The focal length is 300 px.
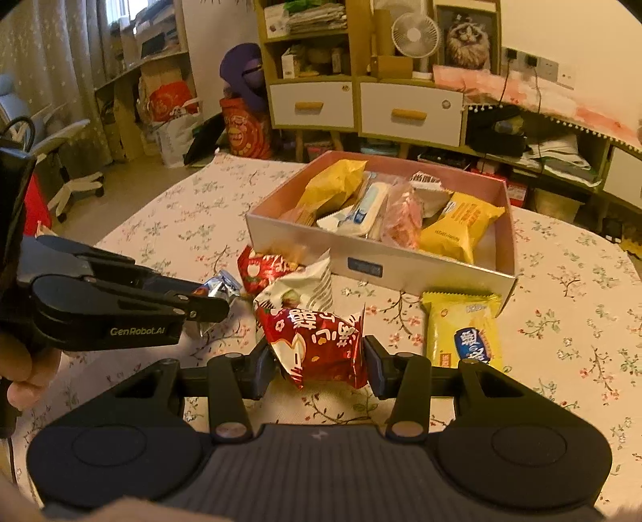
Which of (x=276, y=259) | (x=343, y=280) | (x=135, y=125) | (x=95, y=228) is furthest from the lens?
(x=135, y=125)

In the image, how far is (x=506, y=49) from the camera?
0.727m

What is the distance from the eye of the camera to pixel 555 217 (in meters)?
0.851

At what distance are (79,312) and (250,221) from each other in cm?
21.1

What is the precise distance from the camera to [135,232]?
0.391 metres

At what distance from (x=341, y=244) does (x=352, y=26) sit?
984mm

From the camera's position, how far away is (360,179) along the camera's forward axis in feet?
1.047

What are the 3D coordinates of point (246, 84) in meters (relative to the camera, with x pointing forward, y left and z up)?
(1.129, 0.326, 0.852)

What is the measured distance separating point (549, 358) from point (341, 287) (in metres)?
0.197

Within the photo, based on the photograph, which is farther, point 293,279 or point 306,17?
point 306,17

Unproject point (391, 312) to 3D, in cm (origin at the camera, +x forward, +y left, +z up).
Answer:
(24.0, -6.0, -3.3)

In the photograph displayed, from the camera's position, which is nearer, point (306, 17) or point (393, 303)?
point (393, 303)

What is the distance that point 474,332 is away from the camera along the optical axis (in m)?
0.186

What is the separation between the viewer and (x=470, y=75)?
0.749 metres

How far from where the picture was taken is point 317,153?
1.237 metres

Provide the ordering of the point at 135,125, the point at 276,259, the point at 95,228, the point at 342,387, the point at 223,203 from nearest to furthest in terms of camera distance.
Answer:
the point at 342,387
the point at 276,259
the point at 223,203
the point at 95,228
the point at 135,125

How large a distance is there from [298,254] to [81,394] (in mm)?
254

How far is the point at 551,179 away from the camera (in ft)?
2.541

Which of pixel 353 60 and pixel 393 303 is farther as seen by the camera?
pixel 353 60

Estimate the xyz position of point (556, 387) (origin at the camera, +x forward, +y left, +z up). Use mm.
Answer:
(164, -185, -89)

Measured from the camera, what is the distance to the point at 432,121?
875mm

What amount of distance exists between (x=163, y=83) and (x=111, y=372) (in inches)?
75.40

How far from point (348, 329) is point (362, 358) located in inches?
0.60
